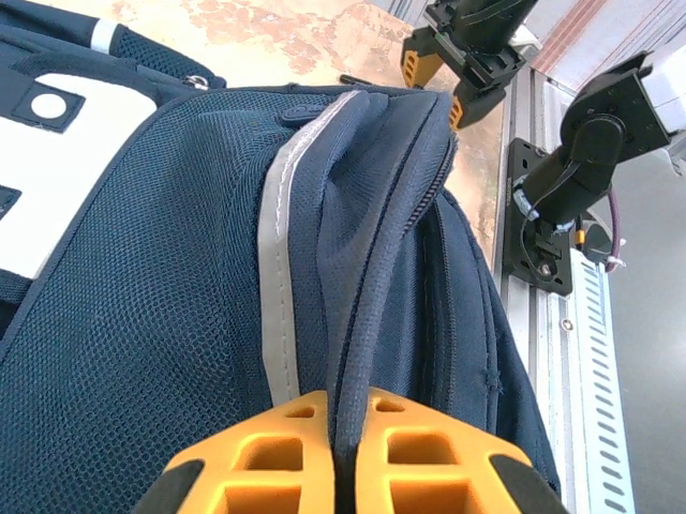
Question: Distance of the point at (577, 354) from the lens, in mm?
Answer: 352 millimetres.

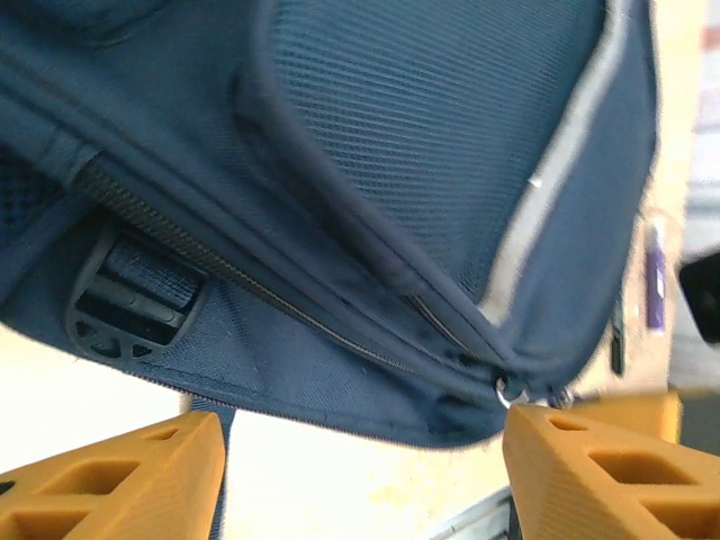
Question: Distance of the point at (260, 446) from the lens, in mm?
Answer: 215 millimetres.

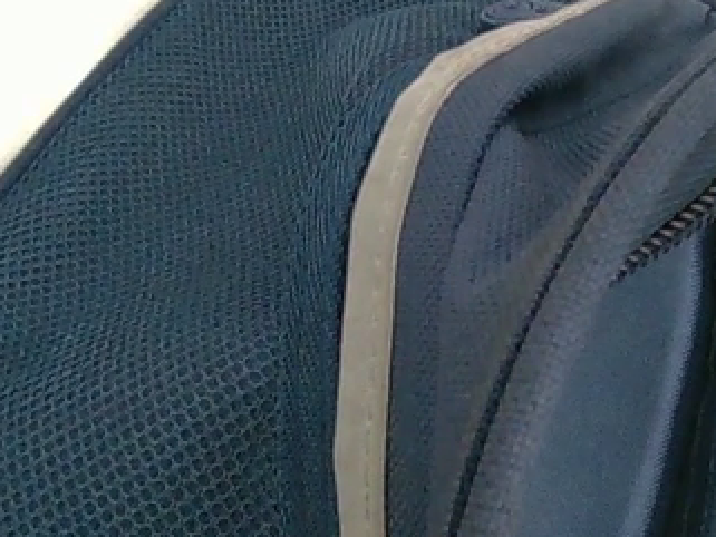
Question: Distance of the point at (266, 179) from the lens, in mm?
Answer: 161 millimetres.

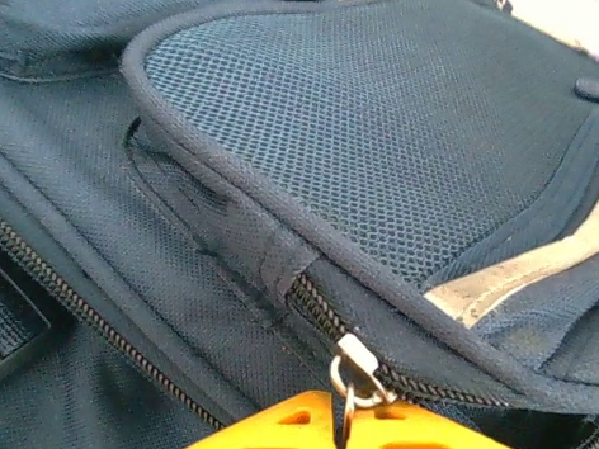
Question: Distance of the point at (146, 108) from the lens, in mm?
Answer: 97 millimetres.

